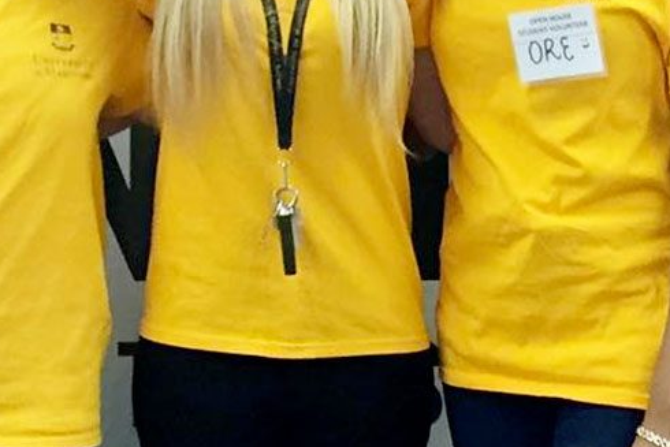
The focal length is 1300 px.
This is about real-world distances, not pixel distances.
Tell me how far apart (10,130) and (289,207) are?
314mm

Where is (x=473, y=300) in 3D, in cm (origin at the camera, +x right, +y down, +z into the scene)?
(15, 8, 150)

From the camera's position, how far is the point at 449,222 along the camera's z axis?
5.11 feet

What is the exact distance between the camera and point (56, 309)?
141 centimetres

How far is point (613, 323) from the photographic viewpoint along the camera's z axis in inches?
57.0

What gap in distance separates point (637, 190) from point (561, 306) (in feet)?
0.50

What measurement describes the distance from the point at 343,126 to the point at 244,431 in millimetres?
349

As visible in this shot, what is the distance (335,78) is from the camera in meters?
1.44

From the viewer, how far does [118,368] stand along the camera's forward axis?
2.04 metres

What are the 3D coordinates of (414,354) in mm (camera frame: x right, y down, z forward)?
(88, 145, 1485)

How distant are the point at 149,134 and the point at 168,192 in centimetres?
58

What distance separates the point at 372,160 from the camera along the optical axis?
4.82 ft

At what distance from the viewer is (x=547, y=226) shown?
1.43 m

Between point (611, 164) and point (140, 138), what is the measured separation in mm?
851

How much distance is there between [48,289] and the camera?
1.40 meters

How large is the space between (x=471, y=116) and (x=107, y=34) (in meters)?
0.43

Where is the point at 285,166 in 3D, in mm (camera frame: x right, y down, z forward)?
(-55, -64, 1443)

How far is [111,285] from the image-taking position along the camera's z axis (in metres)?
2.02
